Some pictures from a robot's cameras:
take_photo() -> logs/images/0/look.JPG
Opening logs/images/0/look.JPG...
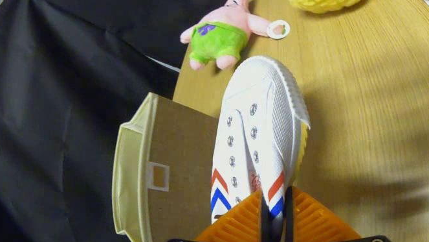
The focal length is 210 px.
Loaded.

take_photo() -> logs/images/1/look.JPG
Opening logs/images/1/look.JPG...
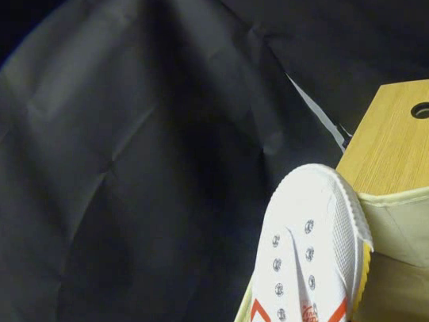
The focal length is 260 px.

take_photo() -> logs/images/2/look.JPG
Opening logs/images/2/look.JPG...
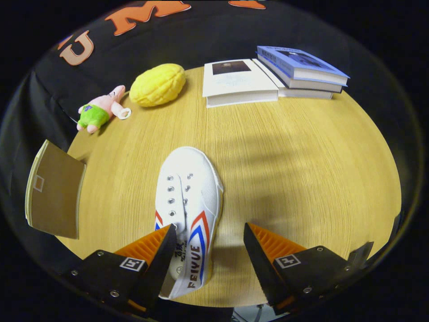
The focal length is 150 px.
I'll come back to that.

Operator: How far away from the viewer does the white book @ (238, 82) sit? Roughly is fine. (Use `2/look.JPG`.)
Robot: It's 29 centimetres away.
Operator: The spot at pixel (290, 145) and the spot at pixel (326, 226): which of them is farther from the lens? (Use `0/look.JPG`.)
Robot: My answer is the spot at pixel (290, 145).
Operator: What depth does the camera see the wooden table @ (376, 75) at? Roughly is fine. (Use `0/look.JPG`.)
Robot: 20 centimetres or so.
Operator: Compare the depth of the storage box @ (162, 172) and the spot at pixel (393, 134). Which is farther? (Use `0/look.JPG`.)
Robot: The storage box @ (162, 172) is the more distant one.
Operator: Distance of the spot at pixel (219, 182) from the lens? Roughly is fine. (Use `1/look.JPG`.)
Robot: Looks like 79 centimetres.
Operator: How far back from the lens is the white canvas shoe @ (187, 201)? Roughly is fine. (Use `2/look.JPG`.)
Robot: 17 centimetres, roughly.
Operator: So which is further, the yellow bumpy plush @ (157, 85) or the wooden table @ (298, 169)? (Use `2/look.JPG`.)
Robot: Looks like the yellow bumpy plush.
